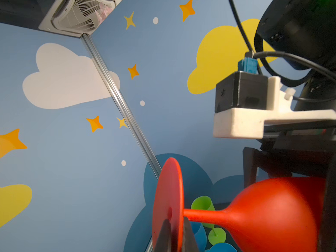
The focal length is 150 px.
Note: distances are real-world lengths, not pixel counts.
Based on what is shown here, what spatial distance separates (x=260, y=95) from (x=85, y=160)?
1.831 ft

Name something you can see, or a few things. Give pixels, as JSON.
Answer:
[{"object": "red wine glass", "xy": [272, 213]}]

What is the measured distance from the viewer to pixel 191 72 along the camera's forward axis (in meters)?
0.605

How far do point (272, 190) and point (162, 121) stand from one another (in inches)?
24.54

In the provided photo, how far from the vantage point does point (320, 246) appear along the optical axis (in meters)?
0.086

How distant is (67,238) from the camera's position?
0.391 meters

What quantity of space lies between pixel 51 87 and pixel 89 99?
0.415ft

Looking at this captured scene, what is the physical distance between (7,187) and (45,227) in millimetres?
128

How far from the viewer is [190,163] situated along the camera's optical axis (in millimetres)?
744

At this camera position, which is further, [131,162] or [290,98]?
[131,162]

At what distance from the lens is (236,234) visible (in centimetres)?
10.1

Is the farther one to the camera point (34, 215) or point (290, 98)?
point (34, 215)

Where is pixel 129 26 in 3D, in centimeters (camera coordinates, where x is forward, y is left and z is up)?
(62.9, 15.0, 36.3)

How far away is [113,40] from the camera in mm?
668

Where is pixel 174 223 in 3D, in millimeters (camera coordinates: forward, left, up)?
(79, -4, -52)

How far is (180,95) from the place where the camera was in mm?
648

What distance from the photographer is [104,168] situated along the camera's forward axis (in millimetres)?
557

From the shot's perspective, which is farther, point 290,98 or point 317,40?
point 317,40
